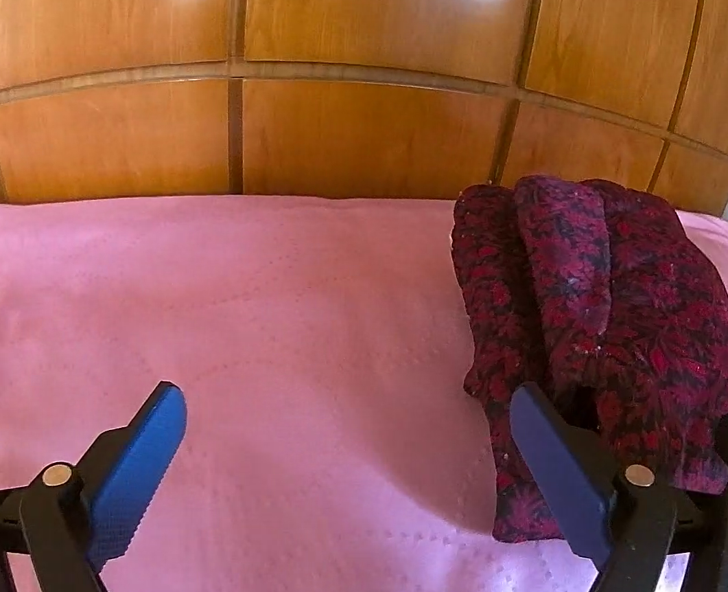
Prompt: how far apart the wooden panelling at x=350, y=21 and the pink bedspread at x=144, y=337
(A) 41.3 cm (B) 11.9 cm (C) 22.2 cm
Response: (A)

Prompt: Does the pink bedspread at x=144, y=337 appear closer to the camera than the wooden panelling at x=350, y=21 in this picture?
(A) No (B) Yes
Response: (B)

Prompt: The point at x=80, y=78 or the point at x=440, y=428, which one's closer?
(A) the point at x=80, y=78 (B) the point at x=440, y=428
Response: (B)

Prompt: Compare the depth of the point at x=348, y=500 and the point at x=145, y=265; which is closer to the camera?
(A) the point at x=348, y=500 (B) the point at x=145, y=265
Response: (A)

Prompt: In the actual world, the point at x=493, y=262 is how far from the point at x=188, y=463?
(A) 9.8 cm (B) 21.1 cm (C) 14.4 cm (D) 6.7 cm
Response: (B)

